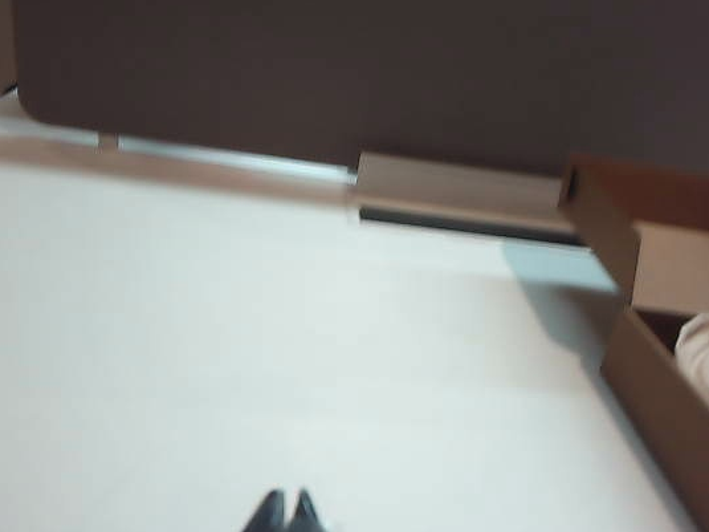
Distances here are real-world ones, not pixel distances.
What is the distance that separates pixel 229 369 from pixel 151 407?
0.203 feet

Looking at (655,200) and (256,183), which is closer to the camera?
(655,200)

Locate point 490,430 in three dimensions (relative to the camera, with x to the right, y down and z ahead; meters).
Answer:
(0.090, 0.109, 0.398)

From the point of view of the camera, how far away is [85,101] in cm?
74.7

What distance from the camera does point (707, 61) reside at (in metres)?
0.736

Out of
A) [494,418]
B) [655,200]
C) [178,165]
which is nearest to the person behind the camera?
[494,418]

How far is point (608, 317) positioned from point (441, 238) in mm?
200

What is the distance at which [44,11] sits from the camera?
0.694 metres

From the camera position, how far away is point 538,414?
42.4 cm

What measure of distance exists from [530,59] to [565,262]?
24.9 centimetres

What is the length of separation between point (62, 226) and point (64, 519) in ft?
1.125

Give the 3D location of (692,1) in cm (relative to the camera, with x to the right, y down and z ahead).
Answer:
(38.9, -30.4, 70.1)

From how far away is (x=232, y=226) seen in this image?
0.624m

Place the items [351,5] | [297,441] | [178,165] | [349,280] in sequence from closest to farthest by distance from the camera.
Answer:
[297,441] < [349,280] < [351,5] < [178,165]

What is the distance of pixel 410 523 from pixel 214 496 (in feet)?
0.341

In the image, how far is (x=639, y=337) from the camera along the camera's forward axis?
1.424ft

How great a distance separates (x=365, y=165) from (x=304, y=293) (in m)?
0.294

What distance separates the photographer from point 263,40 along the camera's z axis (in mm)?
715

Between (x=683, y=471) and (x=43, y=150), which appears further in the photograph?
(x=43, y=150)

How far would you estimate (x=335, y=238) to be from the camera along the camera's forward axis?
0.644 meters

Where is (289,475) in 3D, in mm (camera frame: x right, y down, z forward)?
(-36, 116, 333)

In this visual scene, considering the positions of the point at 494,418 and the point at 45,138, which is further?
the point at 45,138

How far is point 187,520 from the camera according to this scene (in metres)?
0.297
